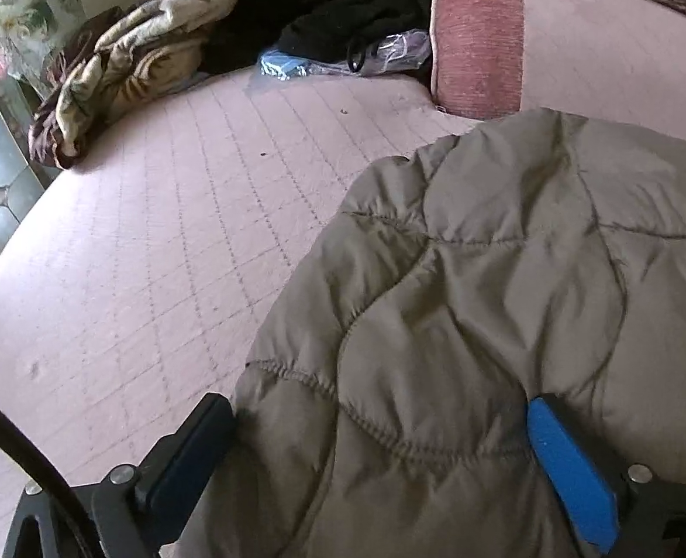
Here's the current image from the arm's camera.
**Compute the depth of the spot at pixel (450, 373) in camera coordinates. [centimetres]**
Around 11.4 cm.

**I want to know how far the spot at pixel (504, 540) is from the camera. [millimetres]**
Looks like 80 mm.

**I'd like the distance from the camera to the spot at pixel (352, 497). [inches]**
About 3.8 in.

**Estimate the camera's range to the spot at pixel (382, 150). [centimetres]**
I'd estimate 32.1 cm.

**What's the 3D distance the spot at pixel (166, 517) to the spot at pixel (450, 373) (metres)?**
approx 0.097 m

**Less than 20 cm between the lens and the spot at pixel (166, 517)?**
yep

